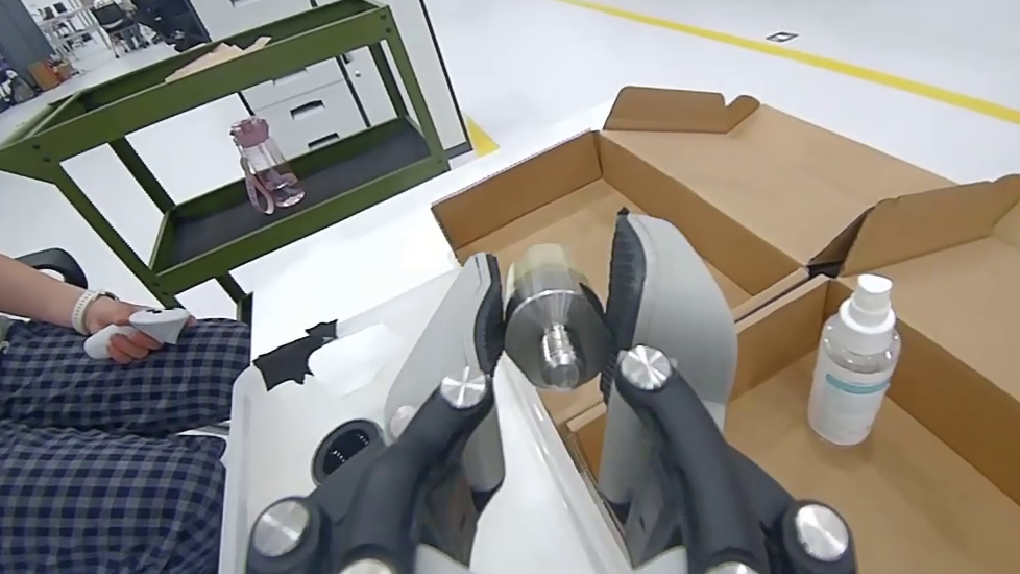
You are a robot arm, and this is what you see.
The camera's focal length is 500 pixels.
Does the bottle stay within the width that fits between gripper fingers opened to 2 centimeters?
No.
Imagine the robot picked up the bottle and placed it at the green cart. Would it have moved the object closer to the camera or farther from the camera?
farther
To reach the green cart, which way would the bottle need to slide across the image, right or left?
left
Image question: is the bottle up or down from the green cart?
down
